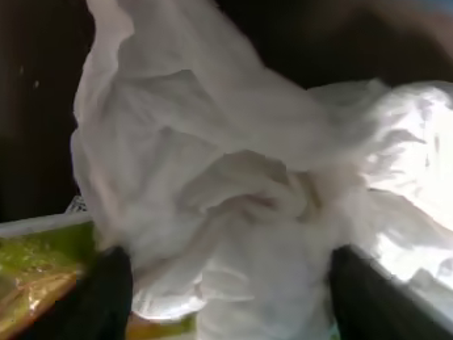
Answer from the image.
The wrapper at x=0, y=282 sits 4.8 cm from the gripper's fingertips.
